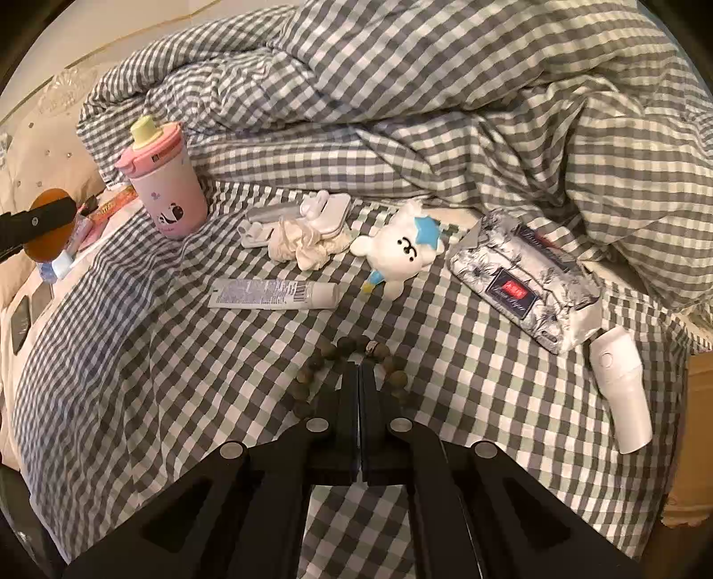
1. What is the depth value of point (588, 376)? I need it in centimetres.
15.4 cm
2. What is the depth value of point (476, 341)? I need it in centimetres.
18.5 cm
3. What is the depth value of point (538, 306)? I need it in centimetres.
17.6 cm
